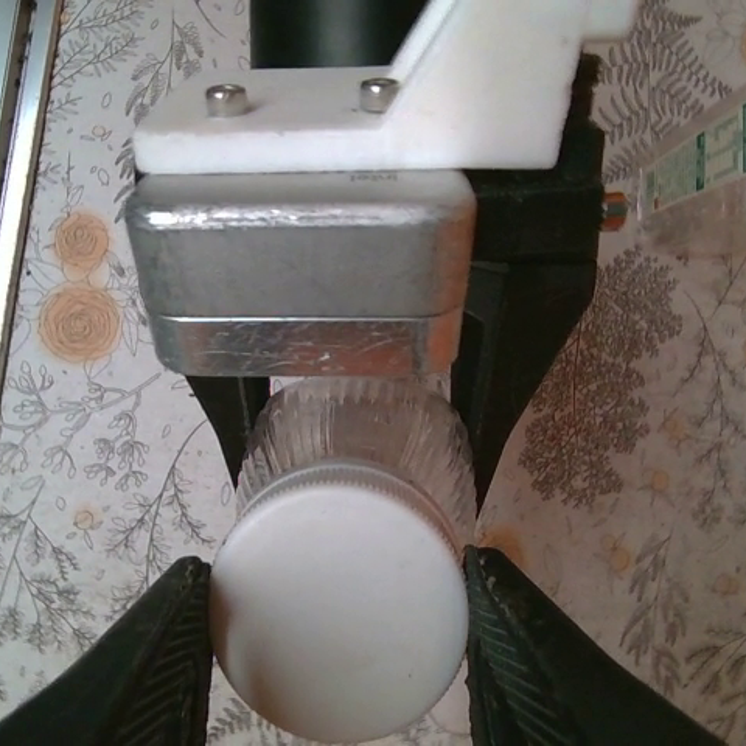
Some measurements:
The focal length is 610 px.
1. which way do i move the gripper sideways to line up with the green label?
right
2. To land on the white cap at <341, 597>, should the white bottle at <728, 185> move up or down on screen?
down
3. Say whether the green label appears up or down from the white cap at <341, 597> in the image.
up
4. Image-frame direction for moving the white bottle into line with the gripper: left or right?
left
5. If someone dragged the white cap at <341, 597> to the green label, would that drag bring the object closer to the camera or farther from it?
farther
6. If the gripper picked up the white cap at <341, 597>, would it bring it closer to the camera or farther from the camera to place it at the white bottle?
farther
